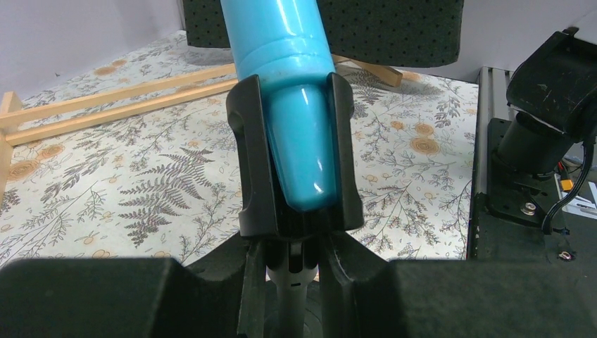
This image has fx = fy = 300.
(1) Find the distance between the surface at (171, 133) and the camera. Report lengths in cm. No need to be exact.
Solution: Roughly 44 cm.
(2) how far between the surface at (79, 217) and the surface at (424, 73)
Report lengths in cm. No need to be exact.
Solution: approx 61 cm
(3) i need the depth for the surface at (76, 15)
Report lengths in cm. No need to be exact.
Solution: The surface at (76, 15) sits about 57 cm away.
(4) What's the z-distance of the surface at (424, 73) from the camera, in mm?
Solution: Roughly 600 mm.
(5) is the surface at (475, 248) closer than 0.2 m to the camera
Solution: No
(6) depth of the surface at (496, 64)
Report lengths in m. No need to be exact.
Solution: Its depth is about 0.60 m.
